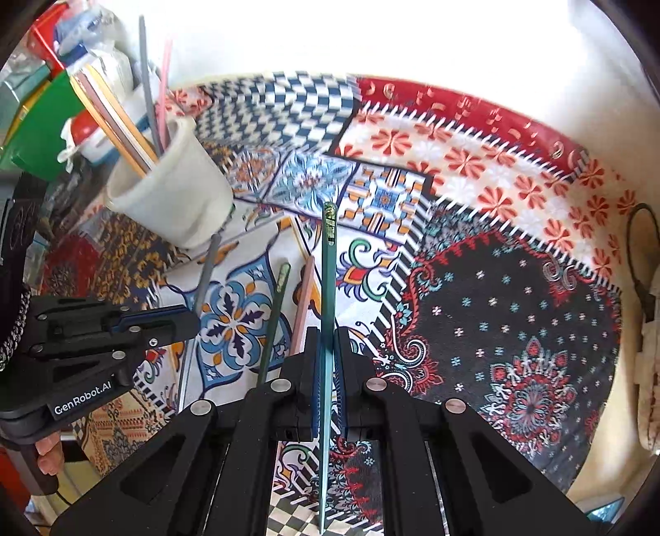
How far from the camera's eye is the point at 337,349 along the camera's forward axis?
0.341ft

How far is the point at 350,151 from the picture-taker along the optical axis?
0.22m

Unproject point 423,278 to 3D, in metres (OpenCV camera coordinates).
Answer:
(0.072, 0.005, 0.173)

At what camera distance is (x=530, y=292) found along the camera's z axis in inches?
5.98

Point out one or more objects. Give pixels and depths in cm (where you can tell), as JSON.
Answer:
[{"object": "cup", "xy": [173, 193], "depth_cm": 15.7}, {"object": "teal chopstick", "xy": [329, 263]}]

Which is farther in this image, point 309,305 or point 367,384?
point 309,305

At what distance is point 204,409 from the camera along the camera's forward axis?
0.211 ft

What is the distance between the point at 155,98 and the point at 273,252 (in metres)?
0.34

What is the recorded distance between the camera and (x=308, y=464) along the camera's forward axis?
14.5 centimetres

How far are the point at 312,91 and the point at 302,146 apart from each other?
0.283 feet

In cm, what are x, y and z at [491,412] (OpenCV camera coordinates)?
(12.0, 10.0, 13.2)

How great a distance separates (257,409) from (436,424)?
55 millimetres

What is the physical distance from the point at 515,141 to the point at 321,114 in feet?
0.69

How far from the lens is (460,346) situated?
153 millimetres

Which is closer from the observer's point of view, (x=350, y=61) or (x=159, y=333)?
(x=159, y=333)

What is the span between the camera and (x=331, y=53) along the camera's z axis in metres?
0.20

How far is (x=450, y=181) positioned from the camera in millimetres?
192

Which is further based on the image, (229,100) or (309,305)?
(229,100)
